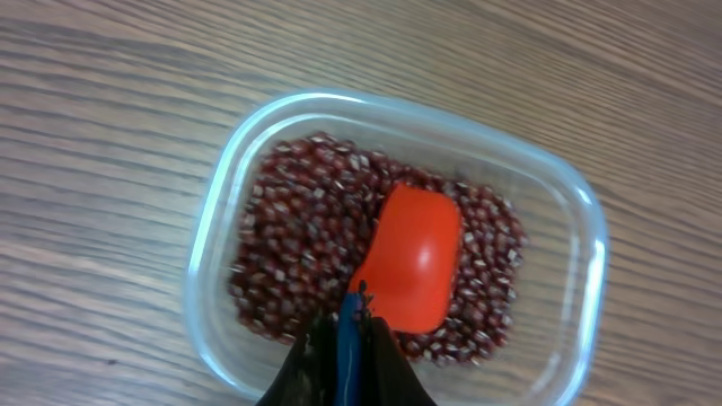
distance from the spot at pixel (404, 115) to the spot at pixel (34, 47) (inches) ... 7.6
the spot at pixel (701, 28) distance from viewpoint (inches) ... 10.2
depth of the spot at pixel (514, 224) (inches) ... 7.2
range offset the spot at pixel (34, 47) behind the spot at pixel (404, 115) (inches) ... 1.8
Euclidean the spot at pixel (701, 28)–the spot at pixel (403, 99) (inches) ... 9.0
